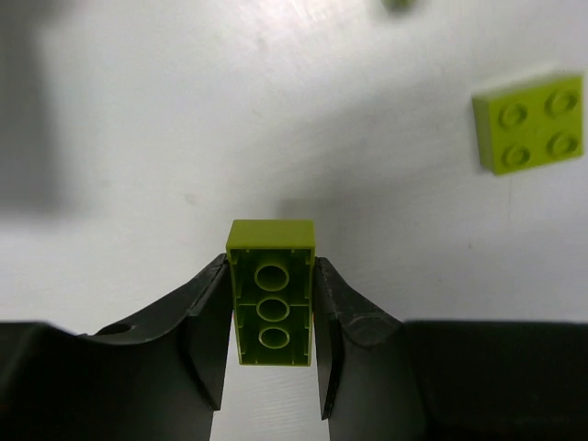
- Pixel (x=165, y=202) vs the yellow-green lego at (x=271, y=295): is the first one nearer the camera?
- no
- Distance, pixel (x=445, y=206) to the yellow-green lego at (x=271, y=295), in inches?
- around 3.9 in
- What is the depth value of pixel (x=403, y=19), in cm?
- around 15.0 cm
